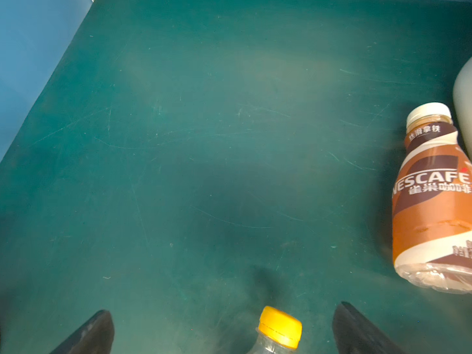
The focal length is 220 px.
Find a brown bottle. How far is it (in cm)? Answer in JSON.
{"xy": [445, 243], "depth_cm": 14.6}
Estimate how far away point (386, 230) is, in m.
0.206
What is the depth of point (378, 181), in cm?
22.1
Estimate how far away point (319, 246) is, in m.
0.206
